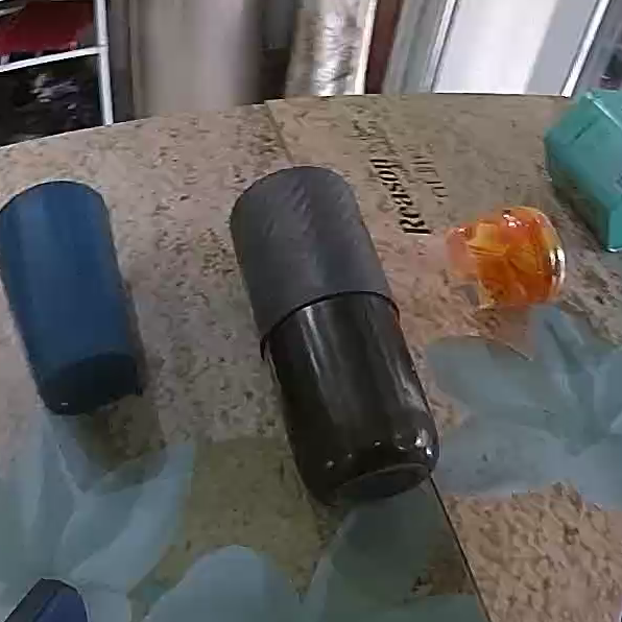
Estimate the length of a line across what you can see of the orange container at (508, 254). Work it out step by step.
Real size ≈ 6.1 cm
Edge pixels: (492, 212), (524, 308)
Size in the image = √((524 - 492)² + (308 - 212)²) = 101 px
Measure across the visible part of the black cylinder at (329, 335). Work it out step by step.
Real size ≈ 6.9 cm
Edge pixels: (262, 357), (399, 314)
Size in the image = √((399 - 262)² + (357 - 314)²) = 144 px
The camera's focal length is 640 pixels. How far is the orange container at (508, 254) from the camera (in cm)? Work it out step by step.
Distance = focal length · real size / size in the image = 640 · 6.1 / 101 = 38.7 cm
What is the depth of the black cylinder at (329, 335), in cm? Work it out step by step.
Distance = focal length · real size / size in the image = 640 · 6.9 / 144 = 30.7 cm
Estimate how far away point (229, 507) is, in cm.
31.0
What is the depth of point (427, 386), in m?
0.367
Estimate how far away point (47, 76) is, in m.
1.301
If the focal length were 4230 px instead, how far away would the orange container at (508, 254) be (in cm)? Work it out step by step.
Distance = focal length · real size / size in the image = 4230 · 6.1 / 101 = 255.5 cm
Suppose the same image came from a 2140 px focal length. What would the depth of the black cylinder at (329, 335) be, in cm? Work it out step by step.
Distance = focal length · real size / size in the image = 2140 · 6.9 / 144 = 102.5 cm
